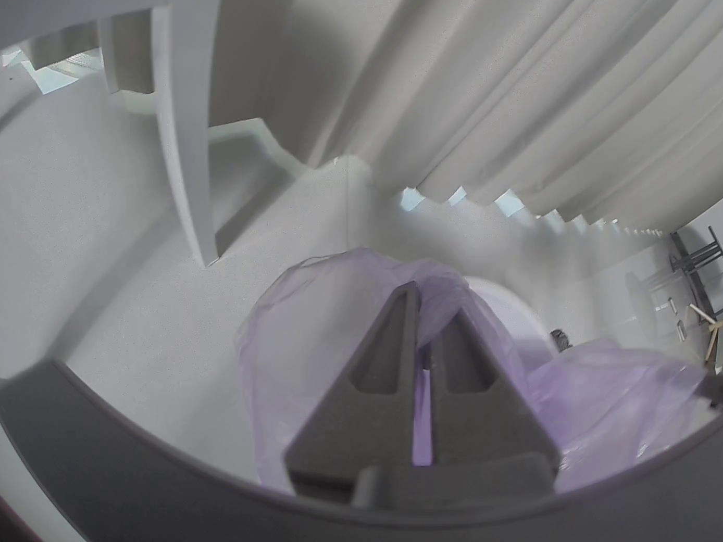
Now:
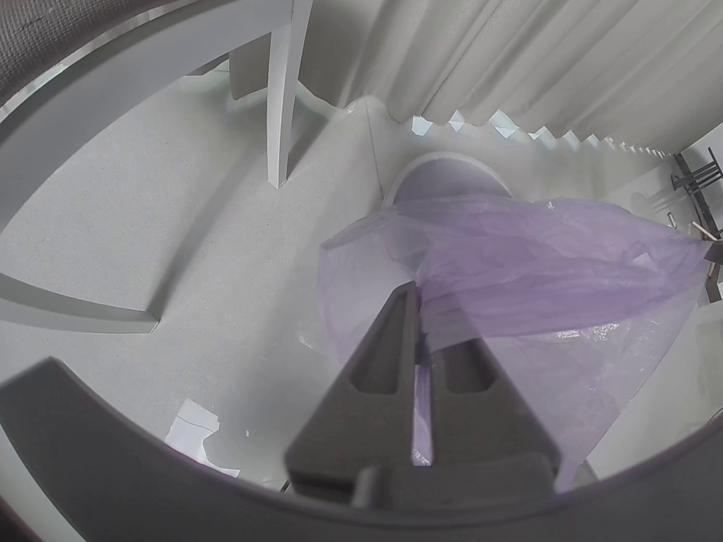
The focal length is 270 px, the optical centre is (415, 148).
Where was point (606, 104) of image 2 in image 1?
[622, 186]
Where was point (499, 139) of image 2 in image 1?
[500, 219]
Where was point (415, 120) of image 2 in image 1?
[407, 192]
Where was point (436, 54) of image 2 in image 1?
[447, 114]
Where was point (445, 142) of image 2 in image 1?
[438, 222]
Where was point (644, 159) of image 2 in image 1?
[643, 239]
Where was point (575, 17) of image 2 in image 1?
[620, 86]
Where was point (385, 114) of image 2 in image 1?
[370, 182]
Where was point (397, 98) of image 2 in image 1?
[388, 163]
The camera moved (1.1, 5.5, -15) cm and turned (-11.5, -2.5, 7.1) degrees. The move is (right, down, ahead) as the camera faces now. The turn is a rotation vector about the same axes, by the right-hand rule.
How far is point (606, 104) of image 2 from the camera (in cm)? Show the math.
Same point in image 1: (622, 186)
Lens distortion: too large to triangulate
Estimated depth ≈ 91.7 cm
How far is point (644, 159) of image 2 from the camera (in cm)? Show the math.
Same point in image 1: (643, 239)
Lens distortion: too large to triangulate
Estimated depth ≈ 155.1 cm
